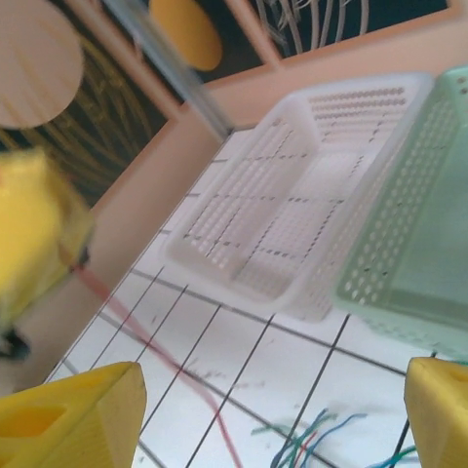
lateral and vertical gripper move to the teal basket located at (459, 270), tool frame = 19.1 cm right; 12.8 cm down.
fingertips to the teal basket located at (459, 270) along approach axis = 26.2 cm.
